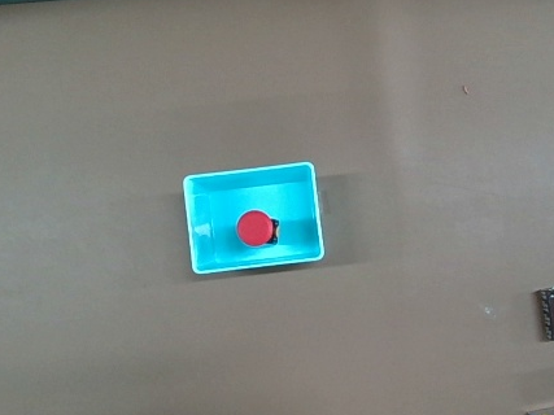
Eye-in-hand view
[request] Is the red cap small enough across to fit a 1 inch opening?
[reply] No
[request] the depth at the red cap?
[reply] Approx. 21.3 inches
